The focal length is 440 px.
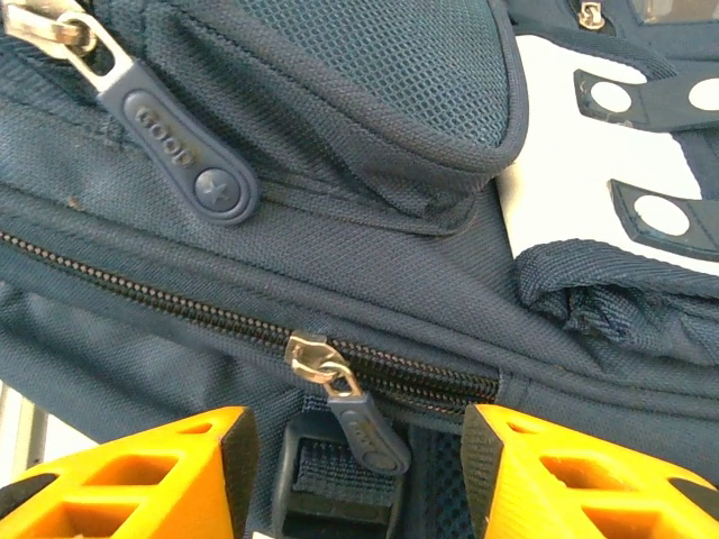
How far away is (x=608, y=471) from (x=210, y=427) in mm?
67

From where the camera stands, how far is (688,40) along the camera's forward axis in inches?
6.99

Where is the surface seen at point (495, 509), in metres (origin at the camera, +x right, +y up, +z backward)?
(0.023, -0.041, -0.074)

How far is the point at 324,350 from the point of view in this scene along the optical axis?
0.095m

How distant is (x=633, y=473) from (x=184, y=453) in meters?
0.068

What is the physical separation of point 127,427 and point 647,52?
218 mm

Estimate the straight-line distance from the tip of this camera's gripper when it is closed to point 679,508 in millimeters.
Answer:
55

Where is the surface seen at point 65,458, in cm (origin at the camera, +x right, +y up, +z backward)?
(-4.6, -3.0, -6.9)

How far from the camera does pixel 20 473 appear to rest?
24.7 centimetres

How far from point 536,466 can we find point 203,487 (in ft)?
0.164

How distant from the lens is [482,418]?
82 millimetres

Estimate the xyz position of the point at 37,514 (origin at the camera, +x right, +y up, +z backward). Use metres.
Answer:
(-0.040, -0.031, -0.055)

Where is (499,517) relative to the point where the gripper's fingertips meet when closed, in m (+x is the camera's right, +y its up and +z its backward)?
(0.023, -0.007, 0.022)

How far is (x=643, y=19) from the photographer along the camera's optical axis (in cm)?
18.6

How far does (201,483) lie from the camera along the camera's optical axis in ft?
0.215

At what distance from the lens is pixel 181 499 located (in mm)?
59

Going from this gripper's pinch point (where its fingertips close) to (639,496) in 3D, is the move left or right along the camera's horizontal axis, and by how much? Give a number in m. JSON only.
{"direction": "right", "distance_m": 0.037}

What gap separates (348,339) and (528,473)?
0.045 meters

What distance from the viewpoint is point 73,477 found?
2.49 inches

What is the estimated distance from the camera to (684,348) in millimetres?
99

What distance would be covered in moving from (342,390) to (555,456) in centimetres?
4.5
